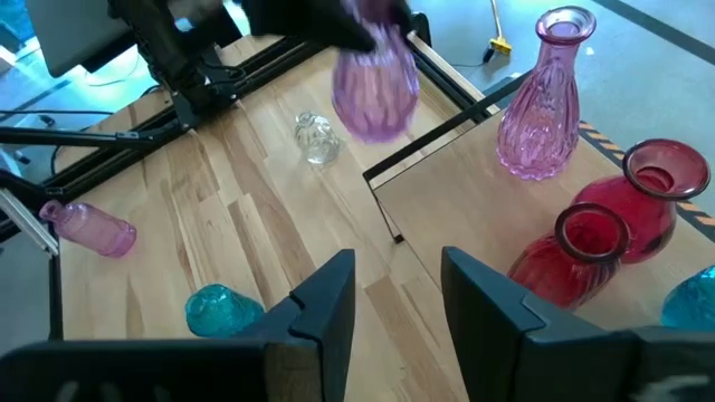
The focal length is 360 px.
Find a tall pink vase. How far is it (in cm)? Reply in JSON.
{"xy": [537, 140], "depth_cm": 30.3}
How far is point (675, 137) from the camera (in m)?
1.34
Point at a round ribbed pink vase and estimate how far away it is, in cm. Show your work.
Pixel: (375, 78)
Edge pixels: (334, 71), (417, 71)
Size in pixels = 417 - 334 = 83 px
Actual size: about 5.3 cm
Depth = focal length * actual size / size in pixels = 360 * 5.3 / 83 = 23.0 cm
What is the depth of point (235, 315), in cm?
43.6
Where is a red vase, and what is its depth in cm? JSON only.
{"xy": [666, 172], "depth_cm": 22.1}
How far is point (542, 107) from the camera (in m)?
0.28
